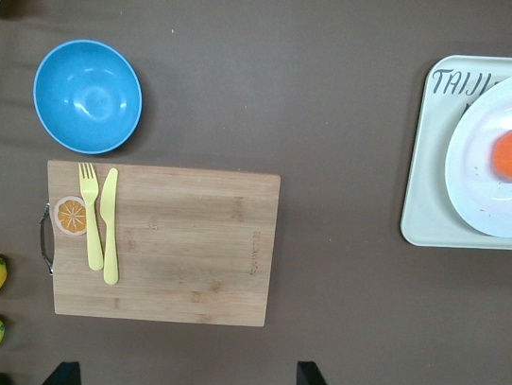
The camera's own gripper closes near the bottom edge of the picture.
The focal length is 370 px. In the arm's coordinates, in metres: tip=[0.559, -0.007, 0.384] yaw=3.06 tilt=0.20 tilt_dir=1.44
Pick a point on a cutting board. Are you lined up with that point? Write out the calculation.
Cutting board: at (196, 227)
Going straight down, the gripper lands at: (207, 201)
Gap right in the image ≈ -0.017 m
Gap up in the image ≈ -0.039 m
Image right, in the arm's axes = (cos(yaw), sin(yaw)) = (cos(3.06), sin(3.06)) = (-0.997, 0.082)
Image up, in the arm's axes = (-sin(yaw), cos(yaw)) = (-0.082, -0.997)
Move = gap right · image right + gap up · image up = -0.017 · (-0.997, 0.082) + (-0.039) · (-0.082, -0.997) = (0.020, 0.037) m
Goal = tip + move = (0.559, -0.007) + (0.020, 0.037) = (0.579, 0.030) m
Distance to move = √(0.020² + 0.037²) = 0.042 m
Lined up (within 0.02 m)? 0.042 ≥ 0.02, so no
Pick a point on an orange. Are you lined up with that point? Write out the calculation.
Orange: at (70, 208)
Going straight down, the gripper lands at: (207, 201)
Gap right in the image ≈ -0.195 m
Gap up in the image ≈ -0.005 m
Image right, in the arm's axes = (cos(yaw), sin(yaw)) = (cos(3.06), sin(3.06)) = (-0.997, 0.082)
Image up, in the arm's axes = (-sin(yaw), cos(yaw)) = (-0.082, -0.997)
Move = gap right · image right + gap up · image up = -0.195 · (-0.997, 0.082) + (-0.005) · (-0.082, -0.997) = (0.195, -0.011) m
Goal = tip + move = (0.559, -0.007) + (0.195, -0.011) = (0.754, -0.018) m
Distance to move = √(0.195² + (-0.011)²) = 0.195 m
Lined up (within 0.02 m)? 0.195 ≥ 0.02, so no
